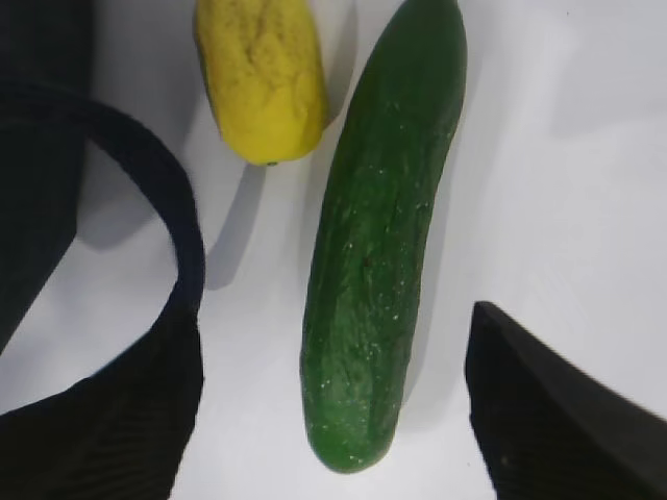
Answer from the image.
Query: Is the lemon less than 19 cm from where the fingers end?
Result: yes
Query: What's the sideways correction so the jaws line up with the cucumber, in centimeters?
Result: 1.8 cm to the right
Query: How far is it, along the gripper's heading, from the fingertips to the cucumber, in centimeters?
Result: 5.9 cm
